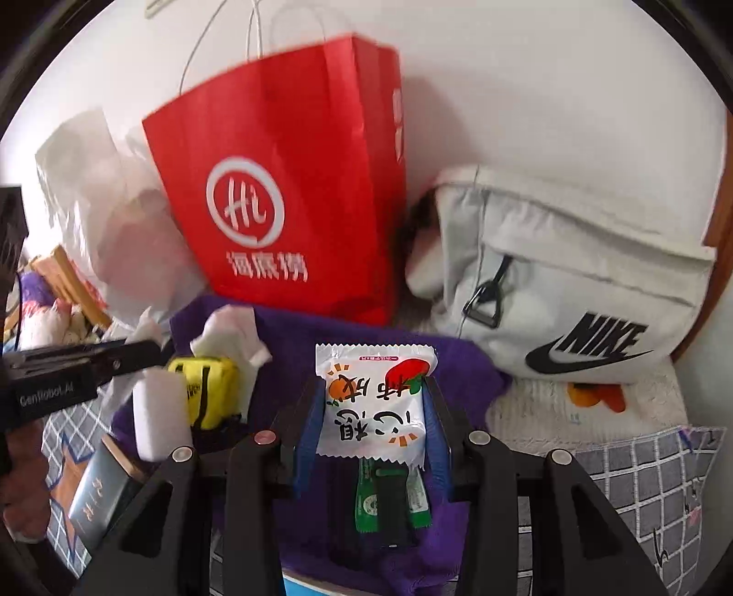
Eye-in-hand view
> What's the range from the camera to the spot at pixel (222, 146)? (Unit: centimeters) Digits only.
17.2
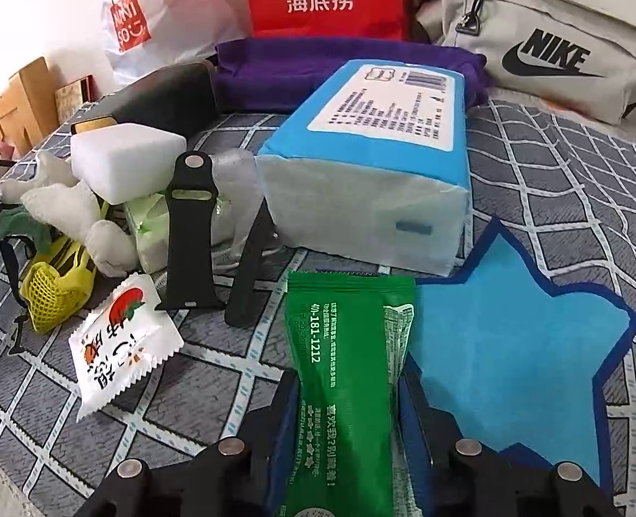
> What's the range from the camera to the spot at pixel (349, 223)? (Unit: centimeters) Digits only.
15.0
